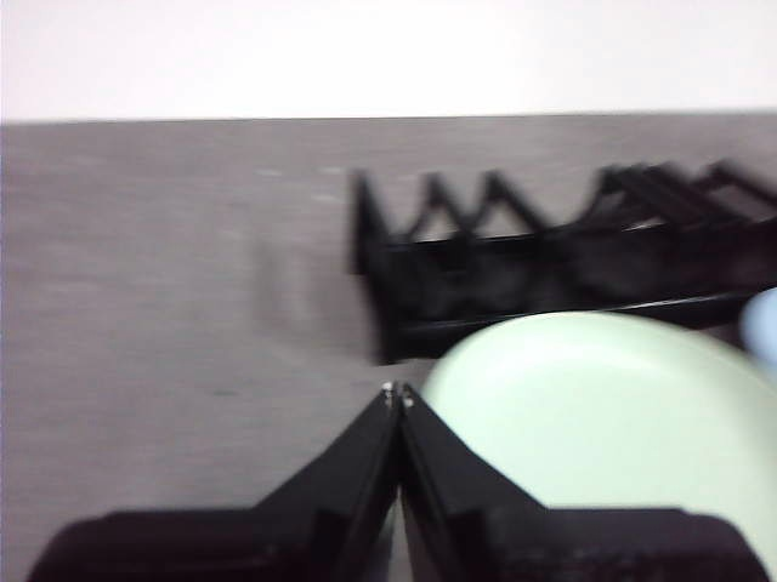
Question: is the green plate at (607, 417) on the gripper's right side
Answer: yes

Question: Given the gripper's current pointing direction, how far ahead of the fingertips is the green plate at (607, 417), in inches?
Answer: 5.8 inches

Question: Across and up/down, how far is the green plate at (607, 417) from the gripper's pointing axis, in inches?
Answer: right 4.6 inches, then down 4.0 inches

